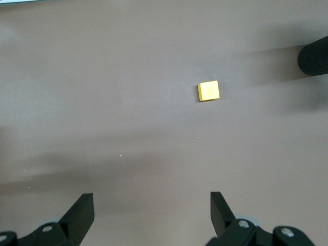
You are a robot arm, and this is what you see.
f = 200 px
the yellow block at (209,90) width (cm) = 6.0
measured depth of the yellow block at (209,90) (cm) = 55.2
